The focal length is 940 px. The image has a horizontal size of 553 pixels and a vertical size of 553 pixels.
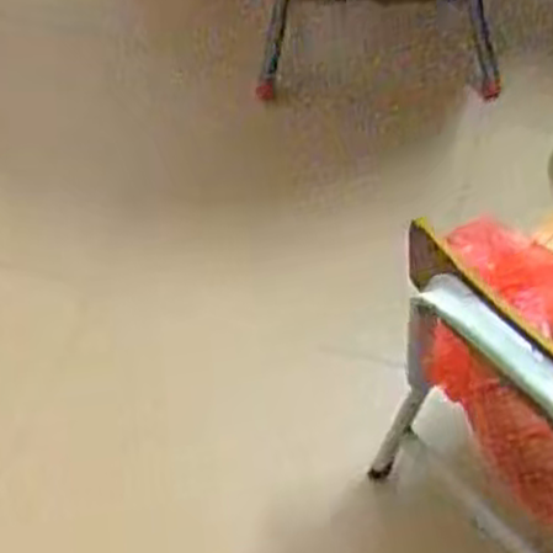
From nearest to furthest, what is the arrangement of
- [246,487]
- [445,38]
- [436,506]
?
[436,506]
[246,487]
[445,38]

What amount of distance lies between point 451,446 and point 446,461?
0.026 metres

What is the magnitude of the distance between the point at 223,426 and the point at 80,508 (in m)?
0.279

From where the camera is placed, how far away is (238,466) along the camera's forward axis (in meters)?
1.624

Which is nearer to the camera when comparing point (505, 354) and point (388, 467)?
point (505, 354)

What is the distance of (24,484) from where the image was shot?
163.6 centimetres

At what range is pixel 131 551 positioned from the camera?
1.633 metres

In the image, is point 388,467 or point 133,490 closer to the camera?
point 388,467

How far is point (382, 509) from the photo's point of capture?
4.946ft

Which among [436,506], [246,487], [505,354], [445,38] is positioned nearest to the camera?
[505,354]

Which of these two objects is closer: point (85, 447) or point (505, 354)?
point (505, 354)

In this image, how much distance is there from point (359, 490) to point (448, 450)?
187 mm

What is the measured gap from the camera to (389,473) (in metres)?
1.471

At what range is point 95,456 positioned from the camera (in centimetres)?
164.6

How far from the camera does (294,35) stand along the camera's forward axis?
6.928 feet

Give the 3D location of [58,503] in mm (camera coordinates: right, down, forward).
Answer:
(-371, 385, 1657)

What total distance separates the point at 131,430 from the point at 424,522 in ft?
1.705

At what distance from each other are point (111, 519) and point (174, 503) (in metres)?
0.111

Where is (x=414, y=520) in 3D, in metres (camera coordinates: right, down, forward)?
(0.214, 0.376, 1.483)

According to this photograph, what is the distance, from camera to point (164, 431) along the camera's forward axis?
1656mm

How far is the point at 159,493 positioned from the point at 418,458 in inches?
18.19

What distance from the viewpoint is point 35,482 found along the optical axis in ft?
5.374

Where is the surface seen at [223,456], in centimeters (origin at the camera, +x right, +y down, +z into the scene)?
(-8.9, 30.4, 163.0)
